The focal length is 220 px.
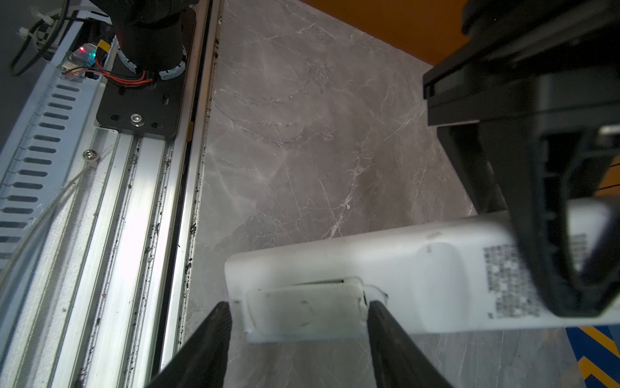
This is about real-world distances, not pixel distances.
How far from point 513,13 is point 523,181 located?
0.154ft

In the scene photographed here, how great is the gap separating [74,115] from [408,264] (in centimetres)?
31.4

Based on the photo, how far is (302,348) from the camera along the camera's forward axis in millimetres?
231

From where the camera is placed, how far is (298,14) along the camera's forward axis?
423mm

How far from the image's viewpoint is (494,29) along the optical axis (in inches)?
2.75

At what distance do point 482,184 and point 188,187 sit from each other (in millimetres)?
252

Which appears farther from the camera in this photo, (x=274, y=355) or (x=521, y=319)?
(x=274, y=355)

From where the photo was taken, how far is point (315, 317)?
0.345ft

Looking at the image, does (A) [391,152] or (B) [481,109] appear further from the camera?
(A) [391,152]

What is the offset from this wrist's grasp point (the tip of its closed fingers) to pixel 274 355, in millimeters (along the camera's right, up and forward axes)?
(-27, -107, 124)

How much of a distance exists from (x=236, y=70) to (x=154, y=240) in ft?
0.78

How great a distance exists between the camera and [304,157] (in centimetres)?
31.3

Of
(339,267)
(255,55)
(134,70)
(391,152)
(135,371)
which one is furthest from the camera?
(391,152)

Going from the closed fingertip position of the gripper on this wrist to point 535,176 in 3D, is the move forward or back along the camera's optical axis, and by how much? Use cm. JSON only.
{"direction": "back", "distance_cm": 2.9}

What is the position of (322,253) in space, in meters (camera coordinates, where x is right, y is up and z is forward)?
(0.009, -0.030, 0.106)

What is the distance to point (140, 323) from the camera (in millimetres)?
188

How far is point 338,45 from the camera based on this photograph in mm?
442

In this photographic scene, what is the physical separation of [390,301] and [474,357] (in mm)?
362

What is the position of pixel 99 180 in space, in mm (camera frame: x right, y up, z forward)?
(-194, 6, 207)

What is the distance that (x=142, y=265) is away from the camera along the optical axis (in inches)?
7.97

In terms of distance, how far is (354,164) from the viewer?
0.35 metres

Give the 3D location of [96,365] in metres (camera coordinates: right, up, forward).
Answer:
(-0.161, -0.131, 0.170)

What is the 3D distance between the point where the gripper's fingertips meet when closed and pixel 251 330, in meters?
0.04

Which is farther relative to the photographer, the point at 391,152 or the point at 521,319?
the point at 391,152

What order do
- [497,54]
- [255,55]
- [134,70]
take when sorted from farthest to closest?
[255,55]
[134,70]
[497,54]

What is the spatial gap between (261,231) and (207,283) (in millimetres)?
73

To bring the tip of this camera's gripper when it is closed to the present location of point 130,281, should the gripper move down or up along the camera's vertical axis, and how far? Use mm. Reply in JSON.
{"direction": "down", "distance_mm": 28}
